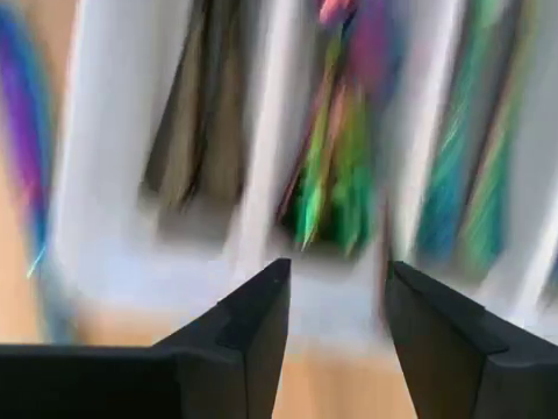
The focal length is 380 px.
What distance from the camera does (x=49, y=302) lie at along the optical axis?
175 millimetres

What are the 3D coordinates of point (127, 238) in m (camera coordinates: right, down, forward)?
(-0.065, 0.012, 0.165)

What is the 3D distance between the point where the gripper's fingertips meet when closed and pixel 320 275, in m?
0.053

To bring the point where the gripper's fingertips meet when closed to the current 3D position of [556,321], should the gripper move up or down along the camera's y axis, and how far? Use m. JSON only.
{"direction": "down", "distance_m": 0.029}

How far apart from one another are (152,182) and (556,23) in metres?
0.186

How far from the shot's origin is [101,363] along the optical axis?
0.036 metres

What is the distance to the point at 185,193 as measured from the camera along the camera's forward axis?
165 mm

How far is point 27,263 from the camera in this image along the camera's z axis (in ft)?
0.575

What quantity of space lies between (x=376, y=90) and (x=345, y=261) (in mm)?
74

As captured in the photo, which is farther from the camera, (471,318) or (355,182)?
(355,182)

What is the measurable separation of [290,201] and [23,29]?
0.464ft

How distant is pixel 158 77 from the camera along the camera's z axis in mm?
162

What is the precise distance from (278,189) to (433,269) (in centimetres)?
7.6

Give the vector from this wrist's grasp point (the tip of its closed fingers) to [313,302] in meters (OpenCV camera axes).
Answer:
(-0.003, 0.019, 0.051)

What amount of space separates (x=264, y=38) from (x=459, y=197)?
0.359 ft

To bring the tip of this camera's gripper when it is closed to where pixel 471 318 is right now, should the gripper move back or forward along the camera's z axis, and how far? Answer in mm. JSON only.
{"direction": "back", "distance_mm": 41}

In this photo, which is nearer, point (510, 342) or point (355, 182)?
point (510, 342)

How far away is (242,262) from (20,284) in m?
0.102

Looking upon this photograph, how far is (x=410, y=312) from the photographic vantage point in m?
0.082

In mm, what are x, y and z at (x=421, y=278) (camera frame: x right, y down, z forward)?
(34, 16, 87)

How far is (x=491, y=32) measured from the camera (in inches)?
6.32

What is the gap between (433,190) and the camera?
160mm

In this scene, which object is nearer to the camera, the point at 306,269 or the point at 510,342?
the point at 510,342

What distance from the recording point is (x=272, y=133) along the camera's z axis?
0.525 feet

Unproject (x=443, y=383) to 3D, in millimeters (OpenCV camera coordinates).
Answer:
(31, 33, 68)
